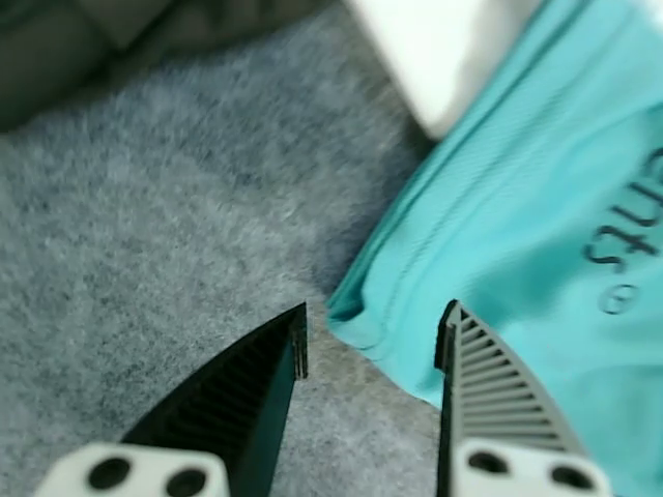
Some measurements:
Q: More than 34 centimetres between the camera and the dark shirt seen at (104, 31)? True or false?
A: false
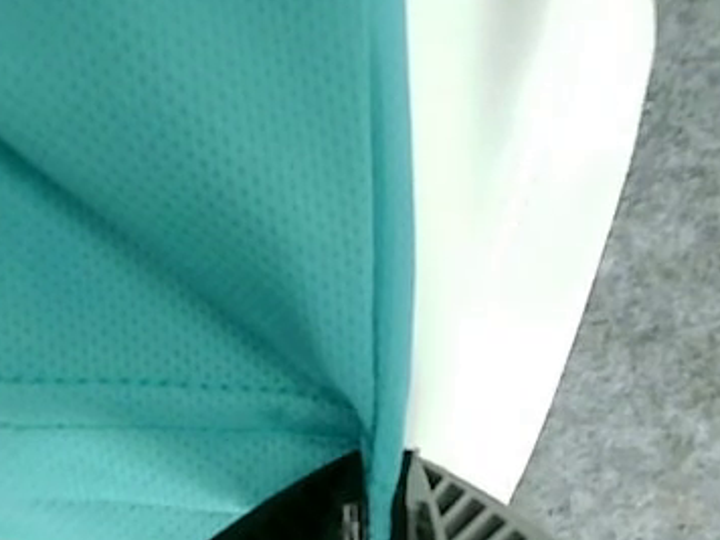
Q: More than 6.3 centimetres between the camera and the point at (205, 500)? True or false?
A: true
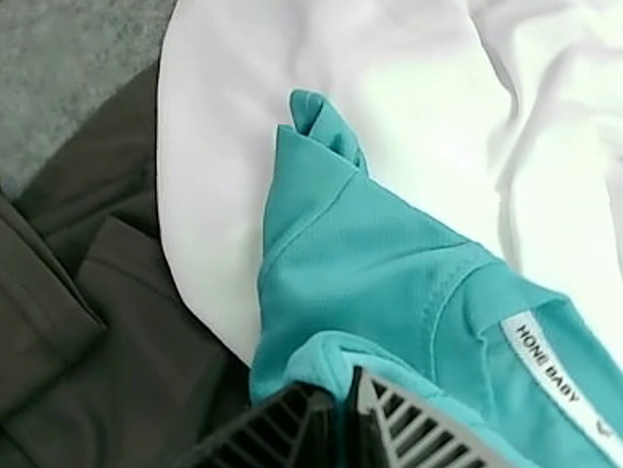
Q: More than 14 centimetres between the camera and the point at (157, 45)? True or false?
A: true
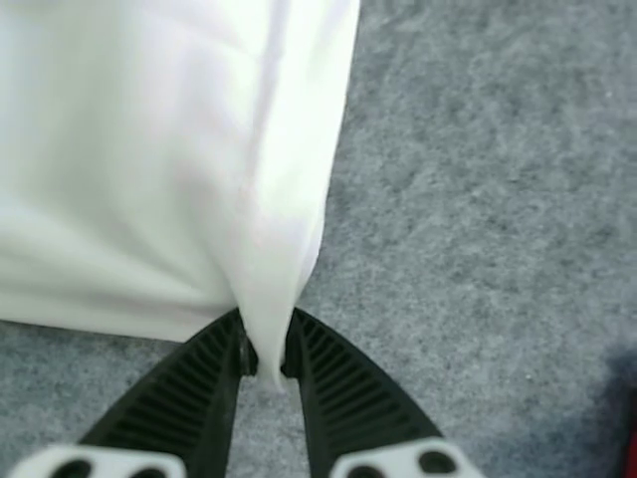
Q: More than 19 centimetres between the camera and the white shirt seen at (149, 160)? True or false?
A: false
